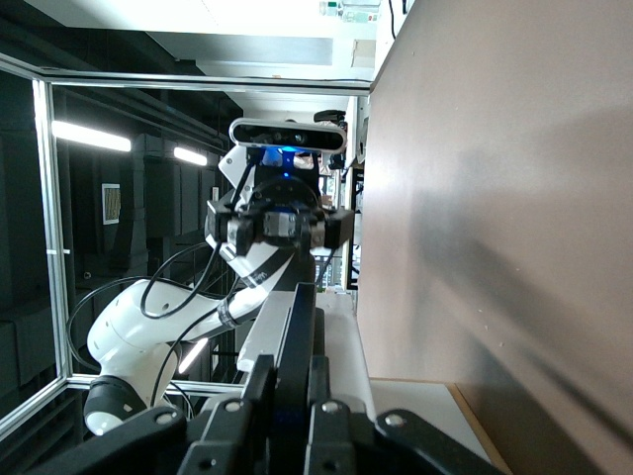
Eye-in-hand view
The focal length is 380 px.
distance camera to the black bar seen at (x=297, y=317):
19.3 cm
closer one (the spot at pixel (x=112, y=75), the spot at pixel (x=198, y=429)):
The spot at pixel (x=198, y=429)
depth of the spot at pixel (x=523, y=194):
27.5 cm
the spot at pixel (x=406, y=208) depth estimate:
67.2 cm
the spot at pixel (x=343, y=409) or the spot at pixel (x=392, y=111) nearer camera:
The spot at pixel (x=343, y=409)
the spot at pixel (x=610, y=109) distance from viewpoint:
19.4 cm
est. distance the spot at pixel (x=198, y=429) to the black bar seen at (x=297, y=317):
8.5 cm
